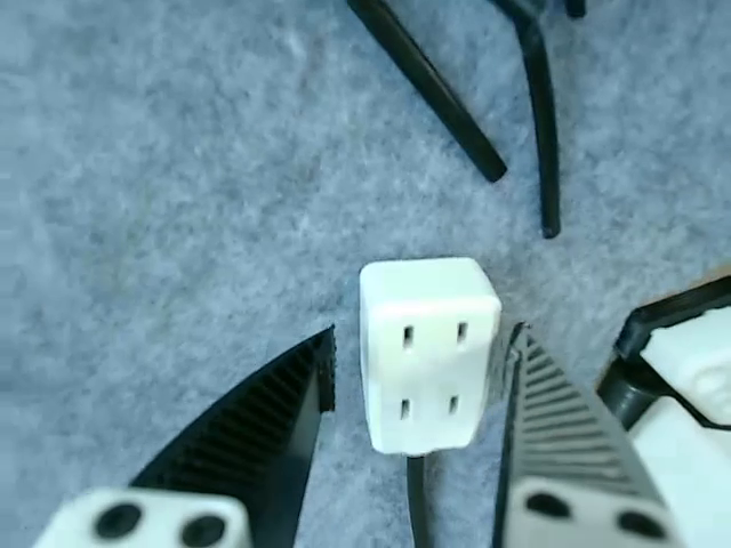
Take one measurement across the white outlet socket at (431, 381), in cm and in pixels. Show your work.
Physical span ~ 5.0 cm
Edges: (429, 259), (433, 450)
Span in the image = sqrt((433 - 429)**2 + (450 - 259)**2) = 191 px
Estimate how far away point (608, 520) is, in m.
0.071
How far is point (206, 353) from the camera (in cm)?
13.0
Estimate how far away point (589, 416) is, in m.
0.095
